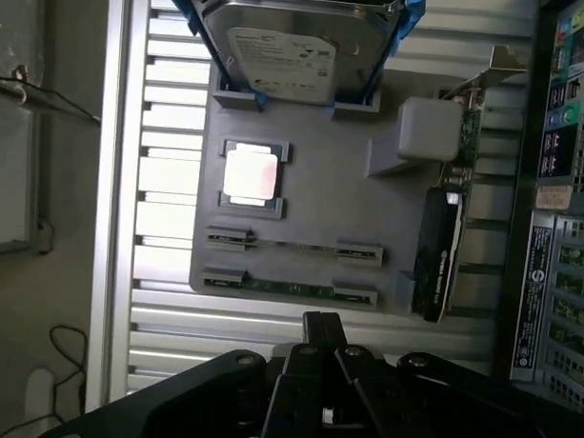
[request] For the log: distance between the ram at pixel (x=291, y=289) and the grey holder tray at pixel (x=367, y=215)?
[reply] 0.091 meters or so.
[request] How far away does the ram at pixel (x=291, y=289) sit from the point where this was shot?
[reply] It's about 0.324 meters away.
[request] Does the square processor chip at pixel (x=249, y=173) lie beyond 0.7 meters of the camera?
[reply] no
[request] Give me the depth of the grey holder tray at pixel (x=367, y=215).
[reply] Looks like 0.319 meters.
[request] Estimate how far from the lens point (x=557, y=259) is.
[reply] Its depth is about 0.295 meters.
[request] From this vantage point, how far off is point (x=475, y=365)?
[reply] 0.328 meters.
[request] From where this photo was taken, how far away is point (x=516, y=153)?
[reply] Close to 0.320 meters.
